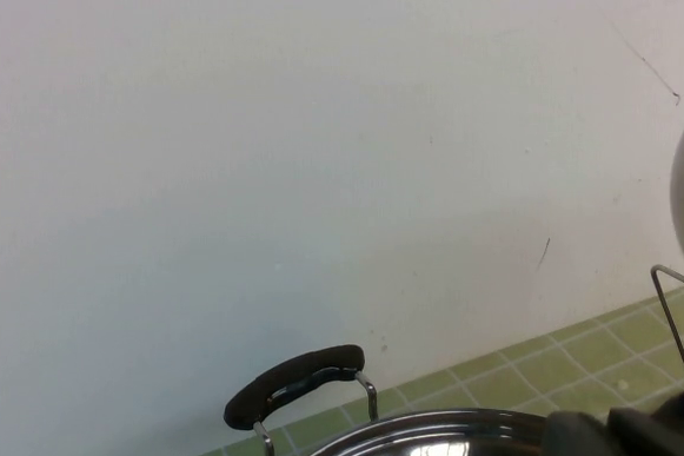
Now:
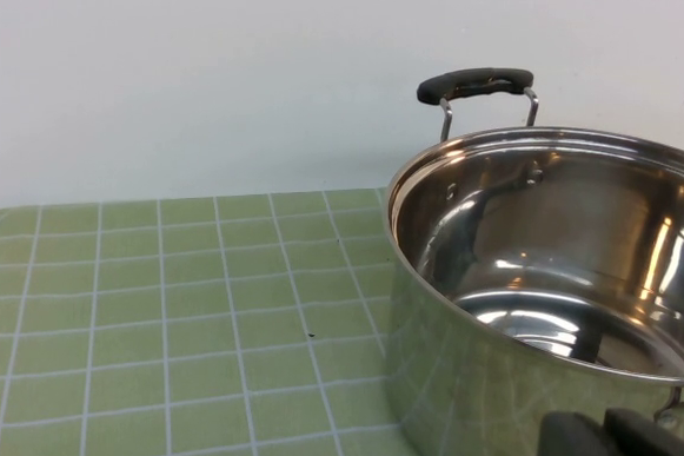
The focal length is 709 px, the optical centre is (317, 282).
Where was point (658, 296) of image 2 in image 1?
out of view
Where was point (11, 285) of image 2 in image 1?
out of view
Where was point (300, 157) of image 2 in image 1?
[120, 446]
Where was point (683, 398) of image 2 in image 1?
out of view
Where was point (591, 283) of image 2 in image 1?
out of view
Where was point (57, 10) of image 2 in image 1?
out of view
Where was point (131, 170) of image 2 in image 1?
out of view
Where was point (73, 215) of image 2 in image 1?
out of view
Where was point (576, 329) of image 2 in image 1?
out of view
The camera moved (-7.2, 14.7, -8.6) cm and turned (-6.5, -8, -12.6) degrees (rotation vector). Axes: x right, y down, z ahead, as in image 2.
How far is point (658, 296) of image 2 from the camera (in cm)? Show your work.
In image 1: out of view, so can't triangulate
Estimated depth ≈ 49.1 cm
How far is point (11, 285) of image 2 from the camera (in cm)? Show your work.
In image 1: out of view, so can't triangulate
Estimated depth ≈ 54.1 cm
